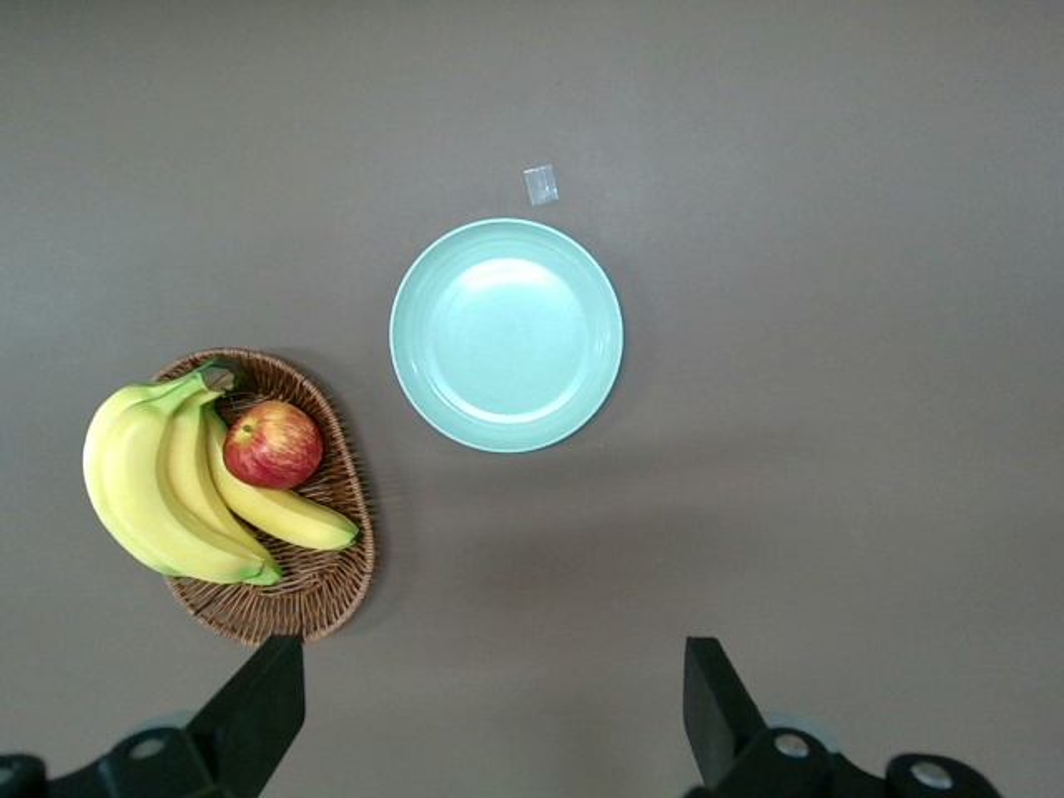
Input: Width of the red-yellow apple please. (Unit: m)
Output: 0.076
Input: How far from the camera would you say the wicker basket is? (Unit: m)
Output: 0.597
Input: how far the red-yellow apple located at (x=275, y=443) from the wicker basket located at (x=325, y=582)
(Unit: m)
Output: 0.157
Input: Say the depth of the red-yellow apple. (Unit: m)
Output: 0.517
